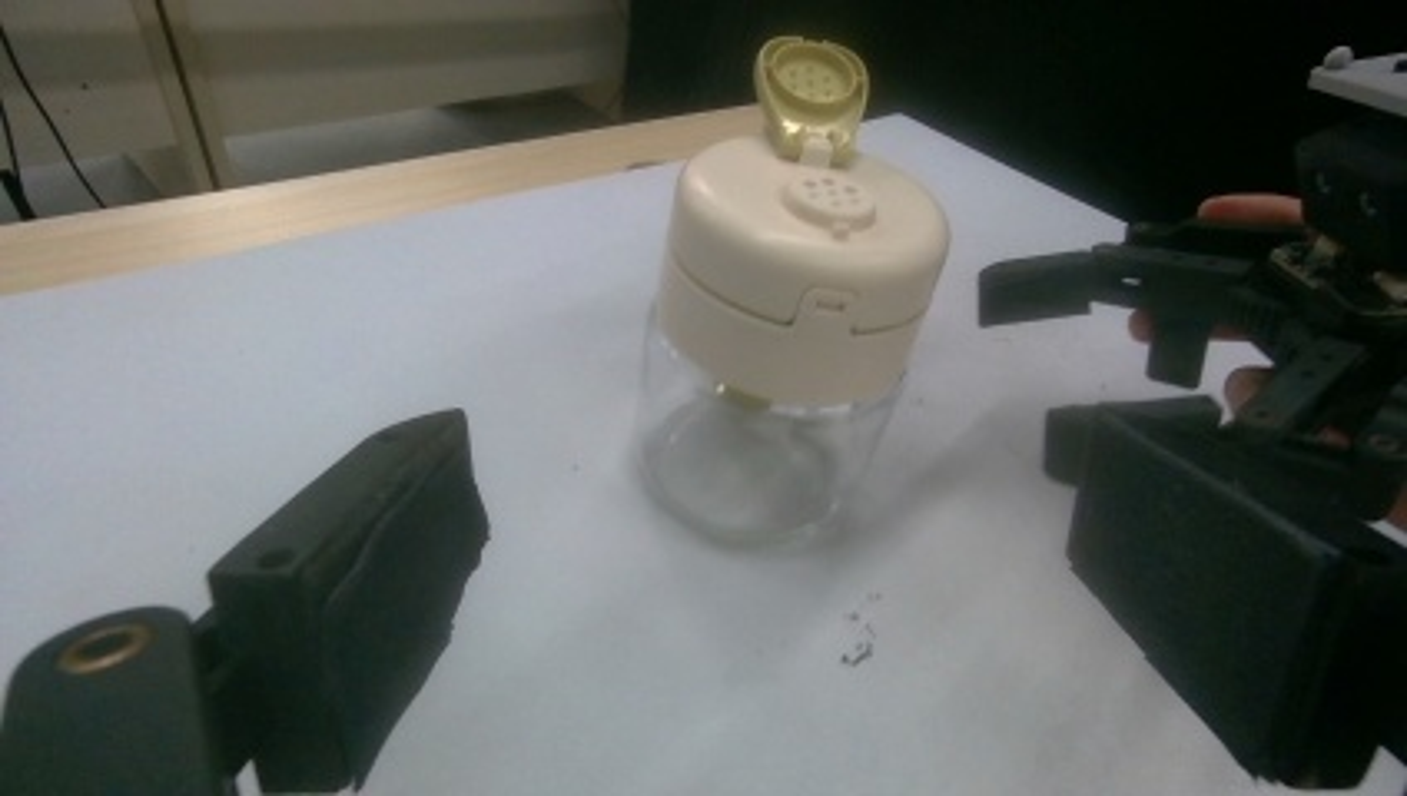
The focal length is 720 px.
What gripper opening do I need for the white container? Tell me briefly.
71 millimeters, roughly.

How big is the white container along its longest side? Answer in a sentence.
I make the white container about 157 millimeters.

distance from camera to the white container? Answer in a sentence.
The depth is 178 millimeters.

